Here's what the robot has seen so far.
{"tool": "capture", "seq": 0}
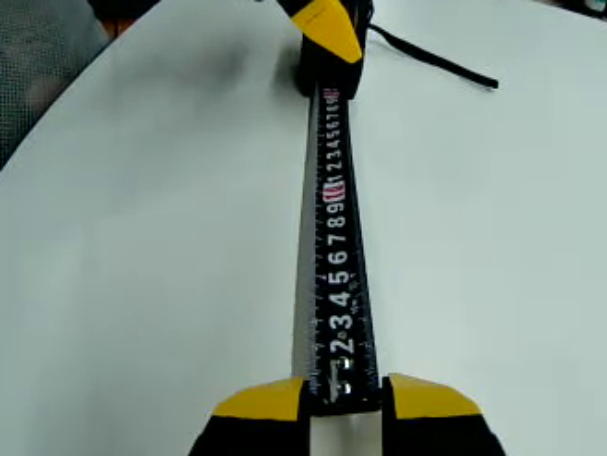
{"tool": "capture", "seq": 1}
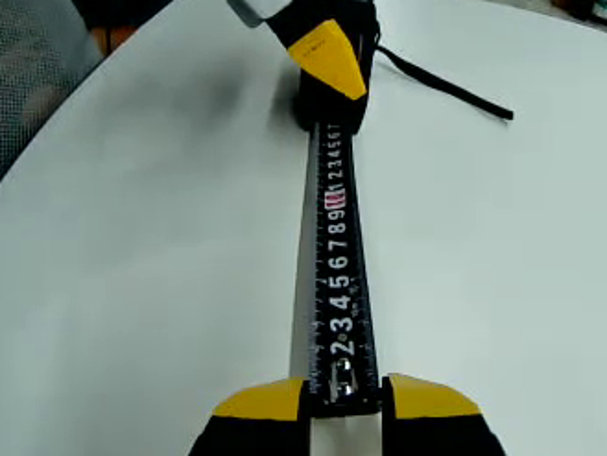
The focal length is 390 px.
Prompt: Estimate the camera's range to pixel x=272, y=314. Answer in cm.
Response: 16.9 cm

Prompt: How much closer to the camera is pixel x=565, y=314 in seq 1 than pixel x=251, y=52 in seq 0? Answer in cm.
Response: 16.4 cm

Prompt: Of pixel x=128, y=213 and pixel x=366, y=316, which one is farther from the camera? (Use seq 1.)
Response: pixel x=128, y=213

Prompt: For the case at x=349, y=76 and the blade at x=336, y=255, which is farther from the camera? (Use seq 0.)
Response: the case

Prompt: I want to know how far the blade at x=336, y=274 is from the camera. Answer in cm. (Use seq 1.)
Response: 16.1 cm

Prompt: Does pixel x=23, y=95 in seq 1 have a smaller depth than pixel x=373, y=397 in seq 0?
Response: no

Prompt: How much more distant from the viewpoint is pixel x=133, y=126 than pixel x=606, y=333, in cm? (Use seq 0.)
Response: 10.7 cm

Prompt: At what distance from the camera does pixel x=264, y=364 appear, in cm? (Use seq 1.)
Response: 15.4 cm

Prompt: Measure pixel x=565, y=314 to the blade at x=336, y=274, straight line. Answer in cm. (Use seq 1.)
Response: 12.0 cm

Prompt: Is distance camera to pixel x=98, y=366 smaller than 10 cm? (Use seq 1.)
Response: no

